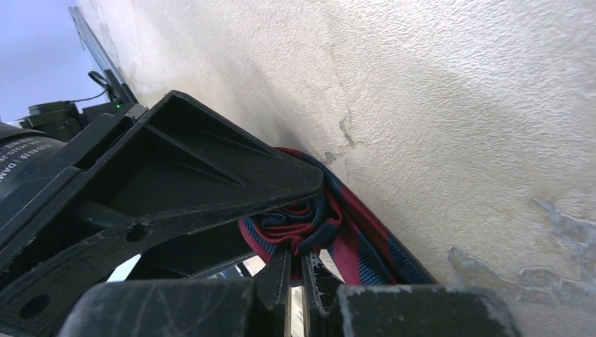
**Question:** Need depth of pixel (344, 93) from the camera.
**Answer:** roughly 12.3 centimetres

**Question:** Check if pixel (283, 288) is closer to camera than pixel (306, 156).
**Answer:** yes

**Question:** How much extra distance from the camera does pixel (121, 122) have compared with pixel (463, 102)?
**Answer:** roughly 4.8 centimetres

